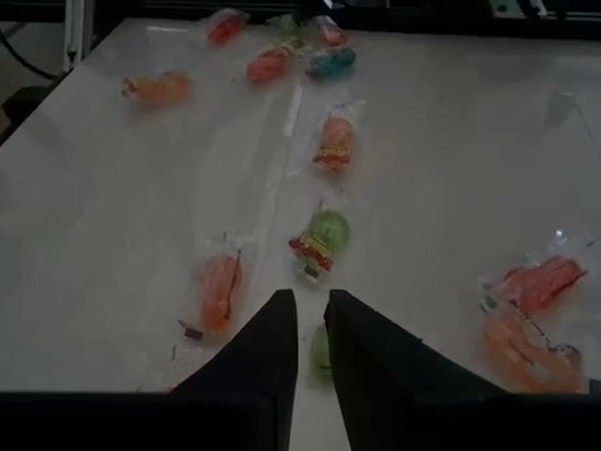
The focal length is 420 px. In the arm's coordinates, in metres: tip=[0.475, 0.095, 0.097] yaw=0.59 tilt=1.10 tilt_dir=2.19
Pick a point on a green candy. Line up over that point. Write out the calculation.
Green candy: at (324, 239)
Spot straight below the gripper: (315, 432)
Error right in the image: about 0.012 m
Error up in the image: about 0.100 m
Image right, in the arm's axes = (cos(yaw), sin(yaw)) = (cos(0.59), sin(0.59)) = (0.831, 0.556)
Image up, in the arm's axes = (-sin(yaw), cos(yaw)) = (-0.556, 0.831)
Move = error right * image right + error up * image up = 0.012 * (0.831, 0.556) + 0.100 * (-0.556, 0.831) = (-0.046, 0.090) m
New position = tip + move = (0.475, 0.095) + (-0.046, 0.090) = (0.429, 0.185) m
Length of the move = sqrt((-0.046)^2 + 0.090^2) = 0.101 m
Lined up to begin with (within 0.02 m)? 0.101 >= 0.02, so no
